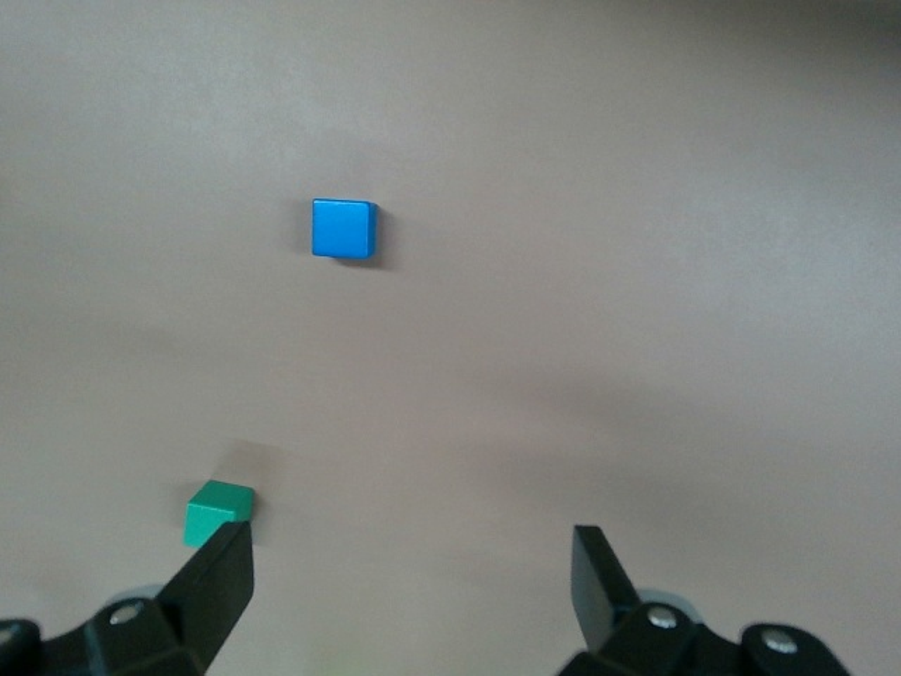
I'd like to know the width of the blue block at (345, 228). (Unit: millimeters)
I'd say 57 millimeters.
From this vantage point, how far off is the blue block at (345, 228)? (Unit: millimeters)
Roughly 484 millimeters.
